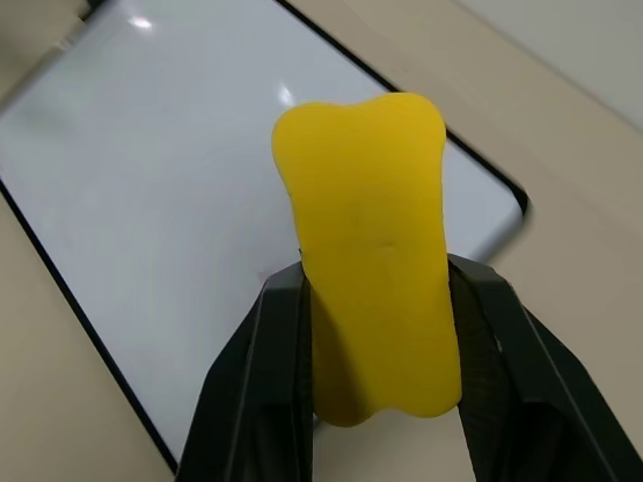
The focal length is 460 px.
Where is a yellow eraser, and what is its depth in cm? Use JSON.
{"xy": [366, 258], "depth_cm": 8.6}
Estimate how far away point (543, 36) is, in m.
0.269
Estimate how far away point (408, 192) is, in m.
0.087
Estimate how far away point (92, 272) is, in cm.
24.8
